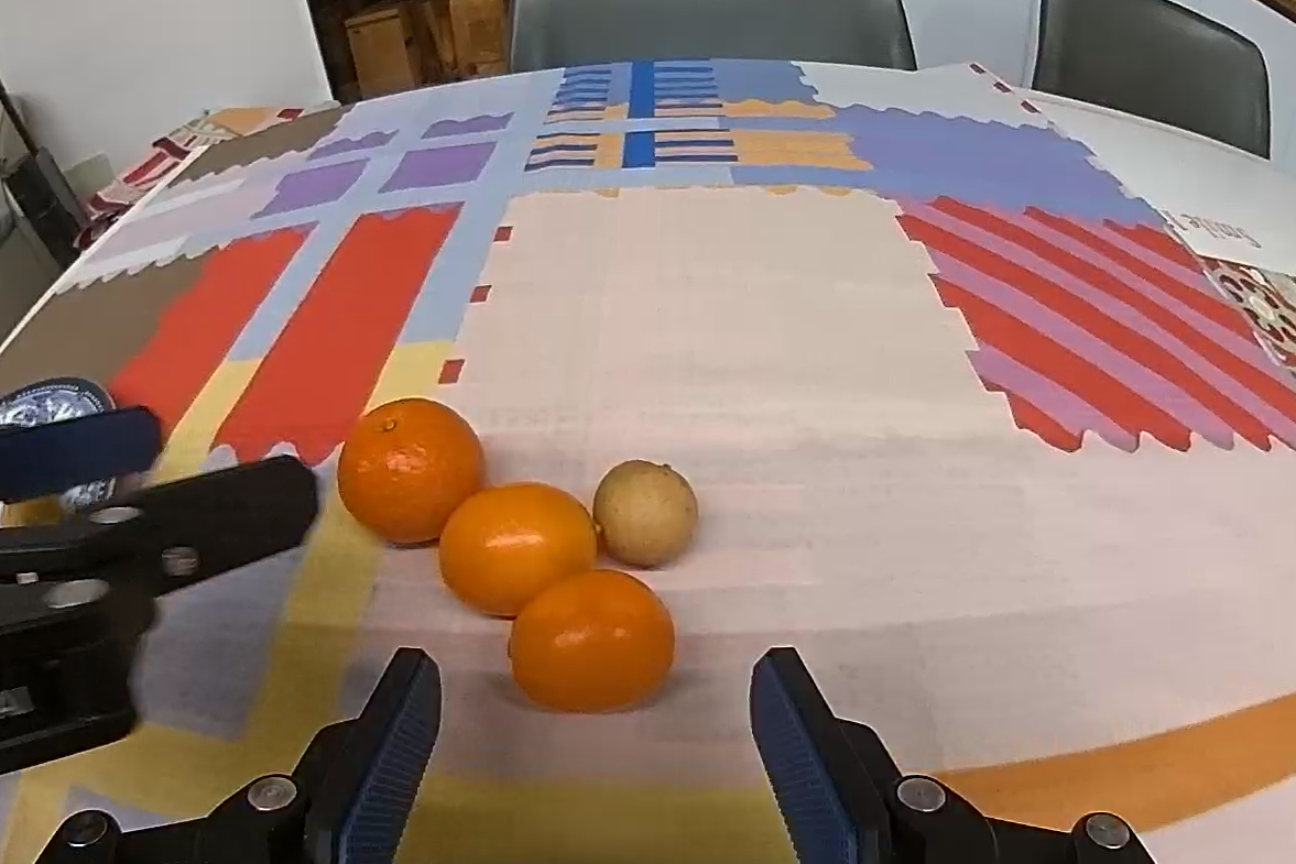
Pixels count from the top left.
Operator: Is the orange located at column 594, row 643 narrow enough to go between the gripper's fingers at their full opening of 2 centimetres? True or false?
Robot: false
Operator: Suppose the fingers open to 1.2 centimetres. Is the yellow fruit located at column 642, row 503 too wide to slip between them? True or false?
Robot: true
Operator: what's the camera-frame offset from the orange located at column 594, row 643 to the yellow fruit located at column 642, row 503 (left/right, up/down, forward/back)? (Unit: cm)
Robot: 1.1 centimetres right, 2.7 centimetres up, 2.4 centimetres forward
